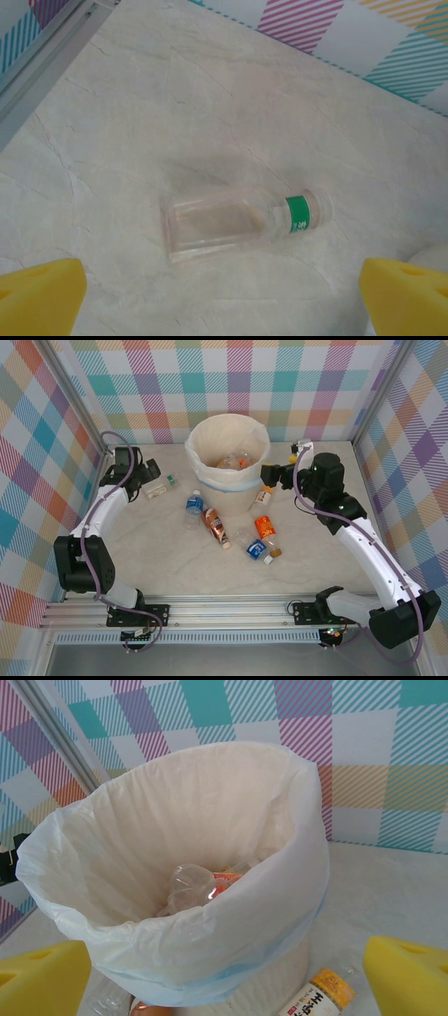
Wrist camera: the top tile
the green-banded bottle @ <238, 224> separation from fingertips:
0.20 metres
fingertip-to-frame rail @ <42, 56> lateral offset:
left: 0.22 metres
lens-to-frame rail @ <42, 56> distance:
0.34 metres
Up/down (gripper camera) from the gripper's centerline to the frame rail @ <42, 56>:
up
